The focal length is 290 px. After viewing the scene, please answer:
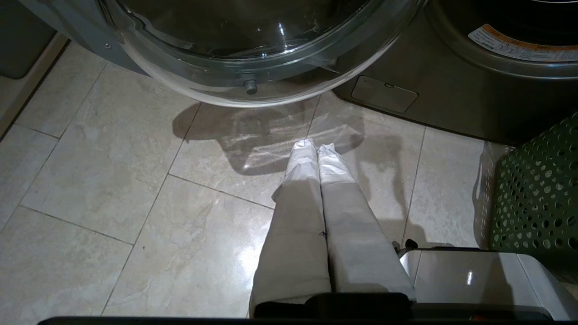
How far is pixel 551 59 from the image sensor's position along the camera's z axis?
0.592 metres

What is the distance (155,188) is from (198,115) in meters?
0.254

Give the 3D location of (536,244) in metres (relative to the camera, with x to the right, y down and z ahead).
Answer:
(0.531, 0.165, 0.615)

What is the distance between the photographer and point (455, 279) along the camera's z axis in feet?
1.744

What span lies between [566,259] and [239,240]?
2.335 ft

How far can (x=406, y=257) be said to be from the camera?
541mm

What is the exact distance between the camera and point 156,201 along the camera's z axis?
82.5 cm

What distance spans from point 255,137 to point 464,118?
23.68 inches

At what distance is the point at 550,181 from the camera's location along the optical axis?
62.5cm

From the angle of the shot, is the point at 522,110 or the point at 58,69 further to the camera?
the point at 58,69

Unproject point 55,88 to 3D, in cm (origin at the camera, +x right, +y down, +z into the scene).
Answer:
(-74.6, -25.4, 92.7)

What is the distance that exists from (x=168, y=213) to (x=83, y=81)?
533mm

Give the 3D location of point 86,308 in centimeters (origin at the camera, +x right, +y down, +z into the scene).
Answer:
(-51.8, 36.2, 74.3)

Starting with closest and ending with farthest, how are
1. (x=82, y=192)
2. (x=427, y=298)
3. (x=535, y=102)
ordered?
(x=427, y=298) → (x=535, y=102) → (x=82, y=192)

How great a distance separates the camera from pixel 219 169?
33.71 inches

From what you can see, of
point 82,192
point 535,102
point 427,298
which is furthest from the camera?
point 82,192

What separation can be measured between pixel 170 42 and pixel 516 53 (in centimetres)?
67.2

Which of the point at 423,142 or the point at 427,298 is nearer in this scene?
the point at 427,298

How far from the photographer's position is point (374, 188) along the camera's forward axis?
84.7 centimetres

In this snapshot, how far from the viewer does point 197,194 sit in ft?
2.734

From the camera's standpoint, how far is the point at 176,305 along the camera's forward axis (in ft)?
2.462

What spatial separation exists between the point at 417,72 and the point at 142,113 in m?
0.796
